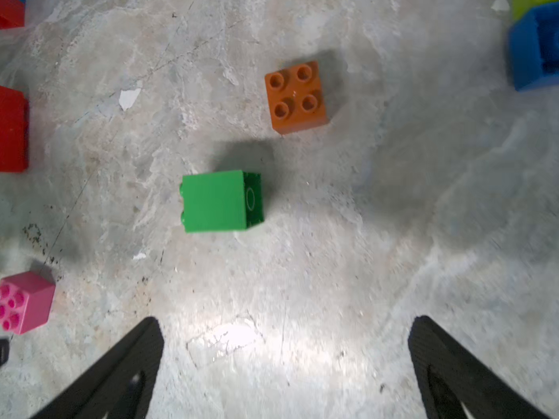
Say the depth of the green brick at [221, 196]. Use a full sentence. Answer: The scene depth at the green brick at [221, 196] is 15.3 cm.
Of the pink brick at [24, 292] and the orange brick at [295, 91], which has the smaller depth? Use a full sentence. Answer: Between the pink brick at [24, 292] and the orange brick at [295, 91], the lens is nearest to the orange brick.
Jaw opening for the orange brick at [295, 91]? Use a full sentence. Answer: For the orange brick at [295, 91], the width is 3.1 cm.
